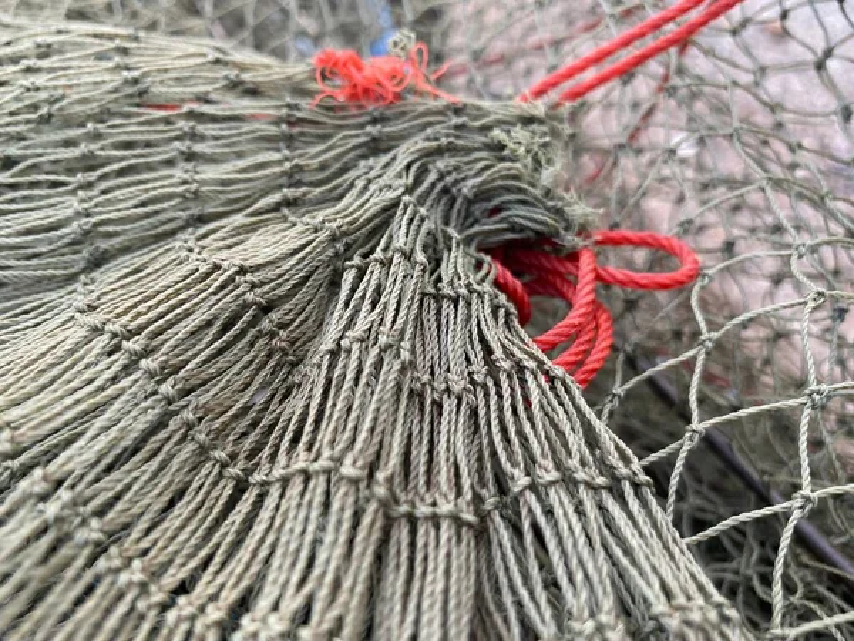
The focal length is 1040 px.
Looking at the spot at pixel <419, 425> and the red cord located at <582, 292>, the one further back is the red cord located at <582, 292>.
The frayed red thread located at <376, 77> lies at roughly 0.421 metres from the camera.
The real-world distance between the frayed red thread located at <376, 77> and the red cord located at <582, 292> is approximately 0.122 metres.
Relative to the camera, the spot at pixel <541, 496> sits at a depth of 0.326 metres.
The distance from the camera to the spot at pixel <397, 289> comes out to 0.354 metres.
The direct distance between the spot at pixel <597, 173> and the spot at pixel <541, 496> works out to 0.224 metres.
